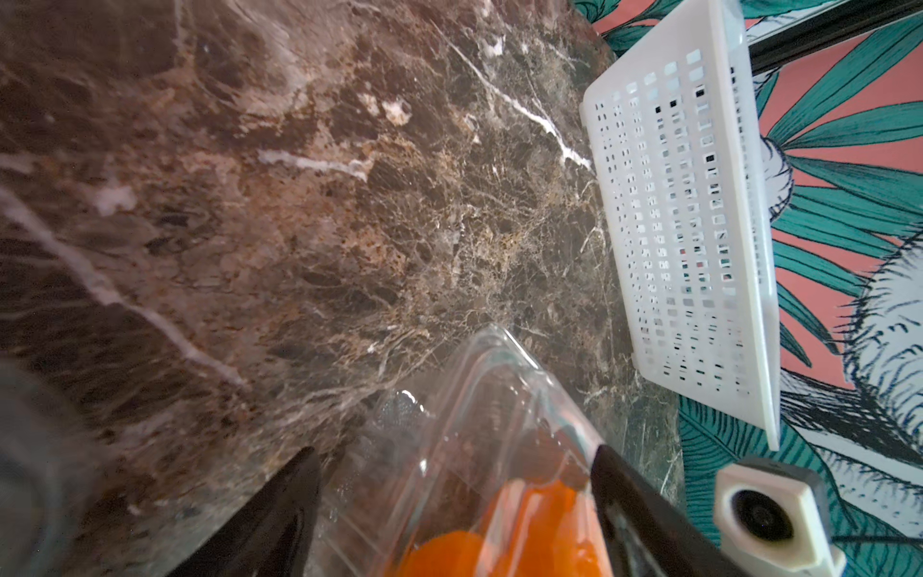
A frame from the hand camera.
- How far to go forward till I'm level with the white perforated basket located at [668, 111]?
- 19.6 cm along the approach axis.
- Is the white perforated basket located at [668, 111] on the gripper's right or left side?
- Right, as far as I can tell.
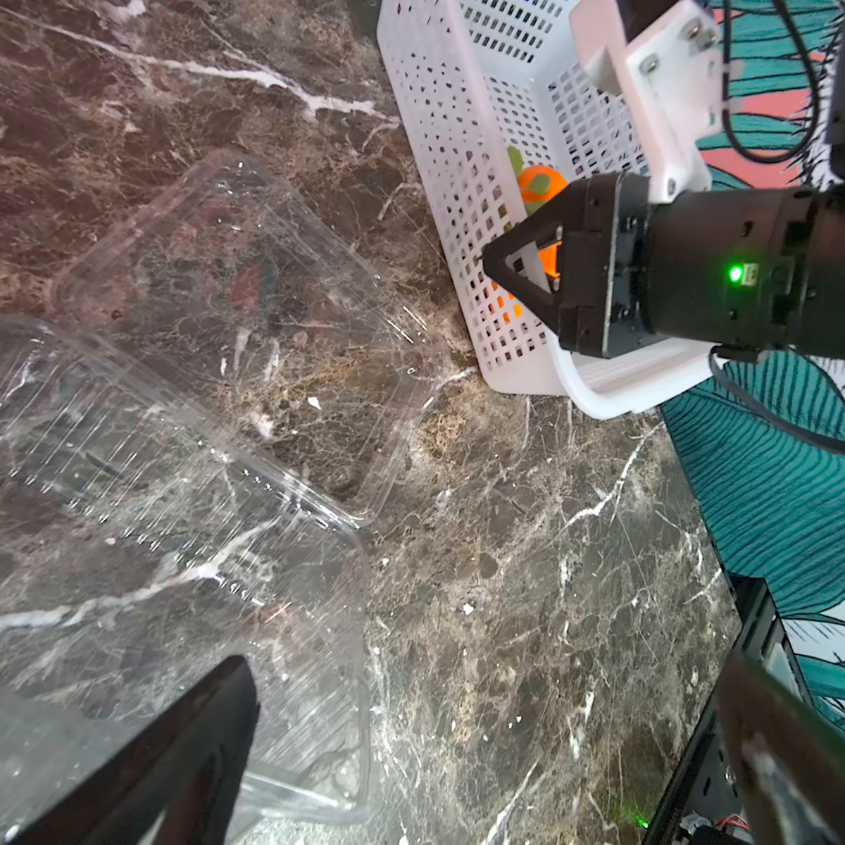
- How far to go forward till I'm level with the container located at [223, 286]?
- 19.5 cm along the approach axis.
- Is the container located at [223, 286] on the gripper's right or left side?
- Left, as far as I can tell.
